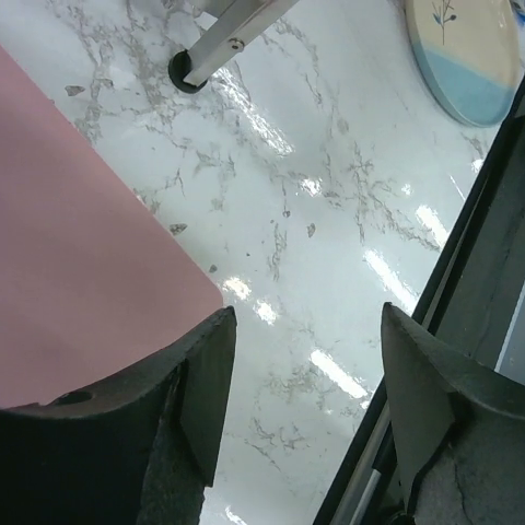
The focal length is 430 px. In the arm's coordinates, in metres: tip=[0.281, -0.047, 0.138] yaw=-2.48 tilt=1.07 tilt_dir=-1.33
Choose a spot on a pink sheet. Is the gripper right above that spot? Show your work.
Pink sheet: at (76, 287)
Spot straight below the gripper: (182, 305)
Error right in the image ≈ -0.055 m
Error up in the image ≈ 0.011 m
Image right, in the arm's axes = (cos(yaw), sin(yaw)) = (cos(-2.48), sin(-2.48)) = (-0.789, -0.614)
Image up, in the arm's axes = (-sin(yaw), cos(yaw)) = (0.614, -0.789)
Move = error right * image right + error up * image up = -0.055 * (-0.789, -0.614) + 0.011 * (0.614, -0.789) = (0.050, 0.025) m
Goal = tip + move = (0.281, -0.047) + (0.050, 0.025) = (0.331, -0.022) m
Distance to move = sqrt(0.050^2 + 0.025^2) = 0.056 m
Lined up (within 0.02 m)? 0.056 >= 0.02, so no
